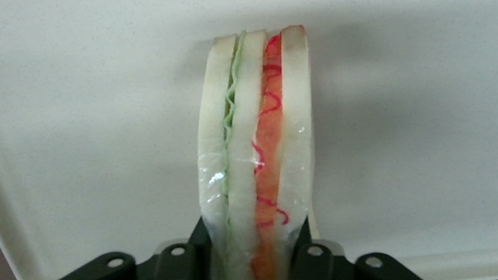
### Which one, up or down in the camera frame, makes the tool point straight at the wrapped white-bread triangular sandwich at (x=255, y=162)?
up

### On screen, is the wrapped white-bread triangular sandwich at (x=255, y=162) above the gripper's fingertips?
yes

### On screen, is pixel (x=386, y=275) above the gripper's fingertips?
no

